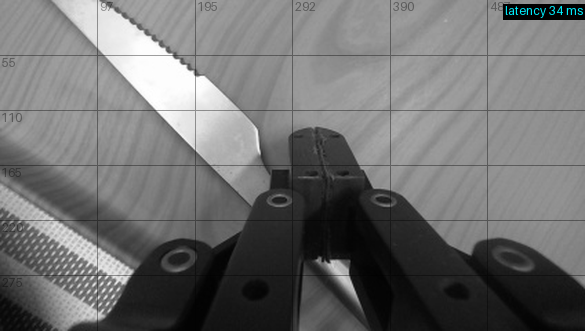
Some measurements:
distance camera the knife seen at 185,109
Around 104 mm

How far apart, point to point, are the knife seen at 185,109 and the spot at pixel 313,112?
Around 46 mm

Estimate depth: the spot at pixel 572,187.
Around 126 mm

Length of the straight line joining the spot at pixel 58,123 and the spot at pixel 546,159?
Around 188 mm

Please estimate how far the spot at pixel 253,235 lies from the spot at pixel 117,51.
Around 85 mm

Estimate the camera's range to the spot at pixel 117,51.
Around 103 mm

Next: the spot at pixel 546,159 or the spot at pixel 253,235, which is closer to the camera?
The spot at pixel 253,235

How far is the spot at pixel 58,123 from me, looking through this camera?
Around 99 mm

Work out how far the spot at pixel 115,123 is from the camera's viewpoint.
Around 102 mm

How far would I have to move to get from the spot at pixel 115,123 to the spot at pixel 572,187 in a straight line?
Around 183 mm

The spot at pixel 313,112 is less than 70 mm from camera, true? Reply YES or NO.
NO

